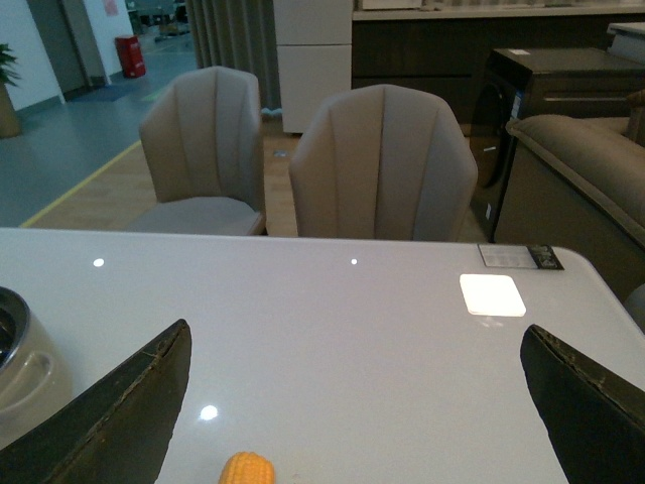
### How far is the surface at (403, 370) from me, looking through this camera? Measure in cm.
53.5cm, roughly.

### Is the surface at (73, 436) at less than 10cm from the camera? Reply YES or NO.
YES.

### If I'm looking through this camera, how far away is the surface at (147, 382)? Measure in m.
Approximately 0.078m.

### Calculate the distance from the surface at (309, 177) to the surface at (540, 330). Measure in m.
It comes to 0.901m.

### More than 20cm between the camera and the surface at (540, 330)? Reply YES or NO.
NO.

